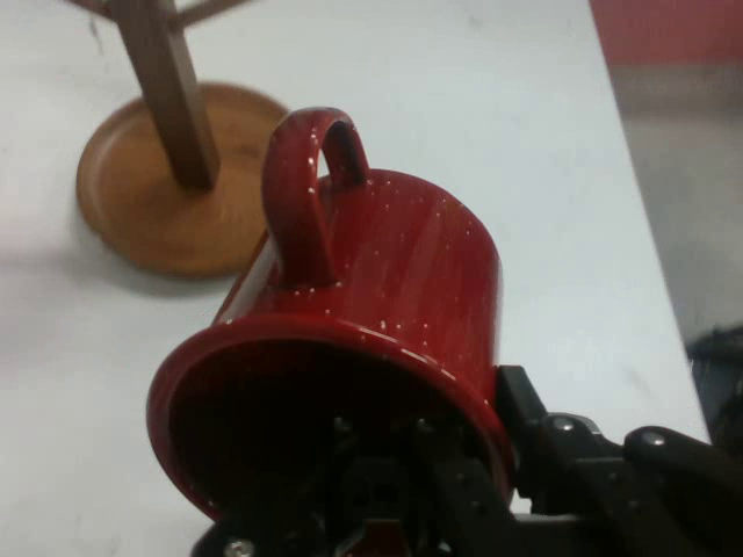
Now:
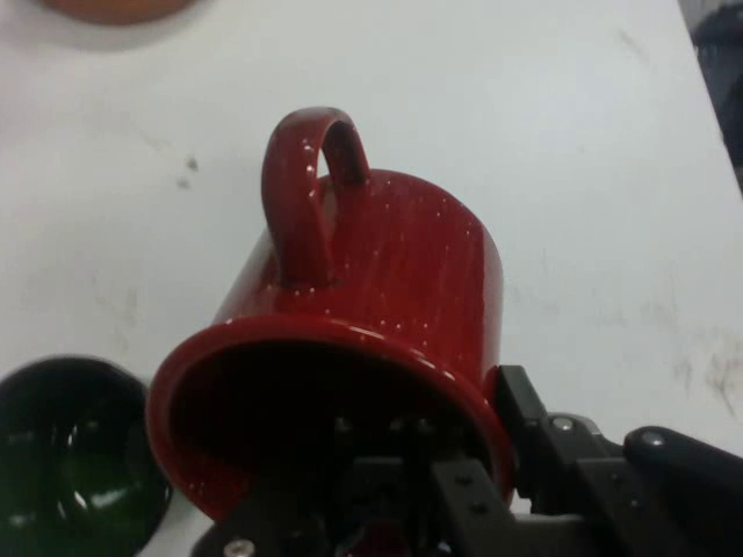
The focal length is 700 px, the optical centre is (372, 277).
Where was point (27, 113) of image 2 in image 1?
[70, 334]
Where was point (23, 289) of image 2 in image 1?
[10, 511]
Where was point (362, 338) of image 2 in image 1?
moved
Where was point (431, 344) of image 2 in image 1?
moved
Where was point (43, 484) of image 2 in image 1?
out of view
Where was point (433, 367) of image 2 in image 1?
moved
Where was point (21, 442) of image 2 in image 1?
out of view
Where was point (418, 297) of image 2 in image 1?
moved
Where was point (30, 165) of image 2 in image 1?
[57, 385]
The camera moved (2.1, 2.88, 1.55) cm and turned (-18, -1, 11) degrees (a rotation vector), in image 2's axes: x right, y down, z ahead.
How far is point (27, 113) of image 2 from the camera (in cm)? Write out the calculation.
In image 1: (70, 334)
Lens distortion: small
Without the rotation = (70, 334) rotated by (18, 1, -11) degrees = (76, 169)
Parallax in y = 169 - 113 = 56 px
Pixels from centre = 169 - 277 = -108 px
Depth = (focal length * move down - pixels from centre * move ahead) / parallax = (700 * 2.88 - (-108) * 1.55) / 56 = (2016 - (-167.4)) / 56 = 2183.4 / 56 = 39.0 cm
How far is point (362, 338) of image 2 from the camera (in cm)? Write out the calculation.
In image 1: it moved, so can't triangulate
Estimated depth ~ 13.1 cm
